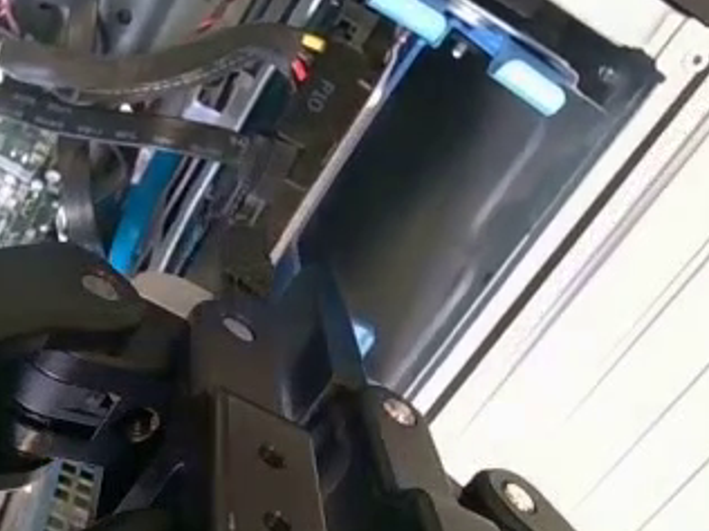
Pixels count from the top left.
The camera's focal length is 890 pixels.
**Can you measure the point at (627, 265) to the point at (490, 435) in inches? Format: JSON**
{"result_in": 4.0}

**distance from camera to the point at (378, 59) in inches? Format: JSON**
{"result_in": 7.8}

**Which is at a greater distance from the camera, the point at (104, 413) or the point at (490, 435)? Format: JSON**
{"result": "point at (490, 435)"}

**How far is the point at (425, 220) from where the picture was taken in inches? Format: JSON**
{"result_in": 10.6}

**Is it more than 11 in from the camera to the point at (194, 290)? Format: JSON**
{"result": false}

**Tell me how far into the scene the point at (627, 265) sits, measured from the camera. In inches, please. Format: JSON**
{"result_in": 15.9}

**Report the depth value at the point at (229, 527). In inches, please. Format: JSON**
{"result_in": 3.0}

